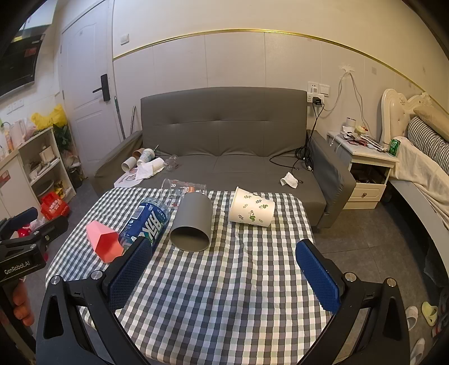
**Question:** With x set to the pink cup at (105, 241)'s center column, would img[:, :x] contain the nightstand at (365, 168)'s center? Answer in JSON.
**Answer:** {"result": "no"}

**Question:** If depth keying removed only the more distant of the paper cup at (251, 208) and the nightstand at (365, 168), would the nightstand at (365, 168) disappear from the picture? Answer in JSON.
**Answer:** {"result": "yes"}

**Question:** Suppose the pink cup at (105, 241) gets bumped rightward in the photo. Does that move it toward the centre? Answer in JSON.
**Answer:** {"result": "yes"}

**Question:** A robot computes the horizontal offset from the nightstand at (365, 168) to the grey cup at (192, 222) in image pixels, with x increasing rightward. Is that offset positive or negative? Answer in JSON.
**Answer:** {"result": "negative"}

